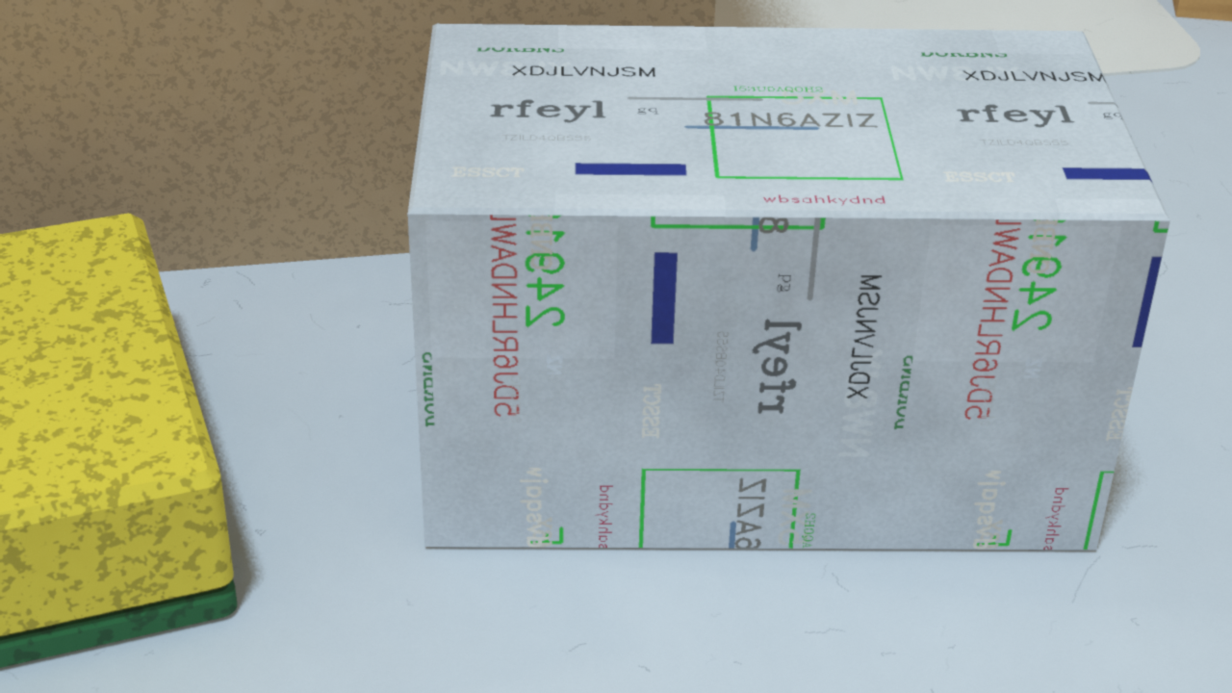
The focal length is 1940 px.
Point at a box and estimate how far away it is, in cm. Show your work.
Position in the image: (774, 287)
Endpoints: (411, 285), (1154, 289)
Apparent span = √((1154 - 411)² + (289 - 285)²) = 743 px
True span ≈ 12.1 cm
Depth = focal length · true span / apparent span = 1940 · 12.1 / 743 = 31.6 cm
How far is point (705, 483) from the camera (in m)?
0.338
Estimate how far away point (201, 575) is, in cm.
32.3
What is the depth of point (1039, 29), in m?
0.515
